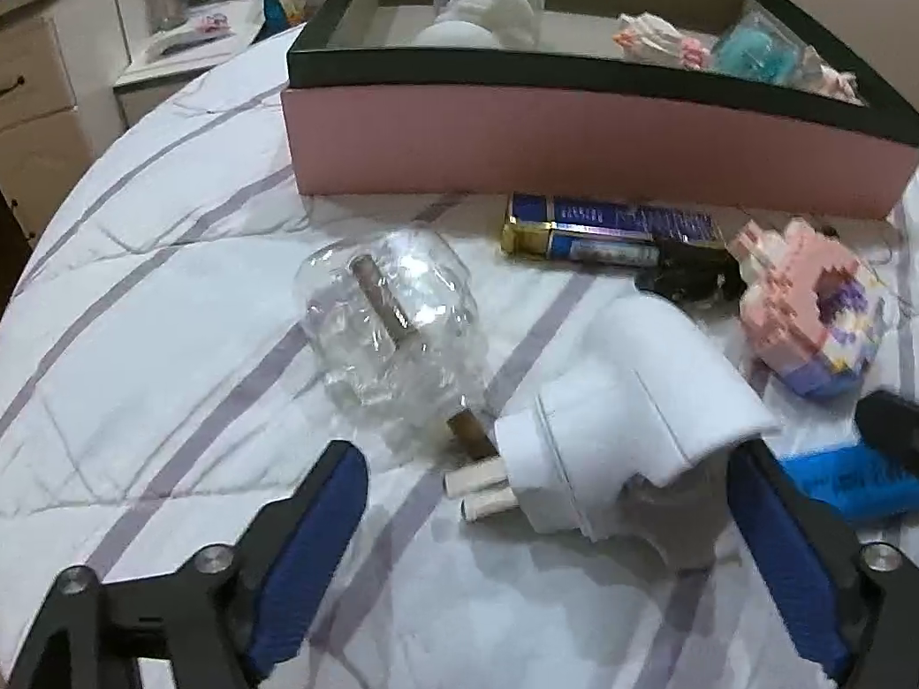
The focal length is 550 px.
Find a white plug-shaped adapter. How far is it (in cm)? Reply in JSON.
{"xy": [650, 398], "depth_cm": 10.9}
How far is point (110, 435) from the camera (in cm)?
11.5
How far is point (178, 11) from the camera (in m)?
0.919
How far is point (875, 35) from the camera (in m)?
1.471
